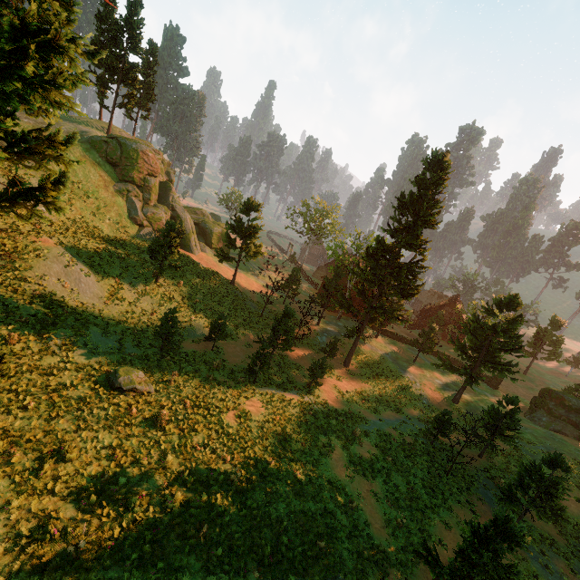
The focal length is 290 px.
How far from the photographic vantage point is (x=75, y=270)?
2119 centimetres

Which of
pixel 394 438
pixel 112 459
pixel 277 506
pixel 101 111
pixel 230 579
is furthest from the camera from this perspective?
pixel 101 111

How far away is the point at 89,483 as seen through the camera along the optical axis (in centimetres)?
1021

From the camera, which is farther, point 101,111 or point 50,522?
point 101,111

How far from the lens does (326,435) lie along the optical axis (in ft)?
68.2

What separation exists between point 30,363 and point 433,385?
38883 millimetres

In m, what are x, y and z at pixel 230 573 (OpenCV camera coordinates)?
(-1.93, 9.19, 9.41)

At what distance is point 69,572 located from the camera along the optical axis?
297 inches

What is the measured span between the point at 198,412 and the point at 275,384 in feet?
30.8

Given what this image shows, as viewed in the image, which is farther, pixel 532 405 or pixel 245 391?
pixel 532 405

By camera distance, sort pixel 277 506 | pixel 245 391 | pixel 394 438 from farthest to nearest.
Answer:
1. pixel 394 438
2. pixel 245 391
3. pixel 277 506

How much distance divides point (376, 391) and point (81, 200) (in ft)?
126

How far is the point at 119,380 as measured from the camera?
48.9 ft

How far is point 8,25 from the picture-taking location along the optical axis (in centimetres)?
823

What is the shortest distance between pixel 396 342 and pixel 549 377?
3662 centimetres

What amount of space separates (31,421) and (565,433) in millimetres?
46251

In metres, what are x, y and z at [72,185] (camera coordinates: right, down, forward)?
(-23.04, -11.11, 30.78)

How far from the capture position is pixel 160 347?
73.2 ft

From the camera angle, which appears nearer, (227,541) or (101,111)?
(227,541)

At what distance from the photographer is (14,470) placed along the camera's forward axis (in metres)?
9.30

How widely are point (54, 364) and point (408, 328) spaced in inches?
2090

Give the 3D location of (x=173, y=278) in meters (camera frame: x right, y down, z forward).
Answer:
(-12.30, -1.20, 30.64)

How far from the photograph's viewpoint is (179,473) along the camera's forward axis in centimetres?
1245
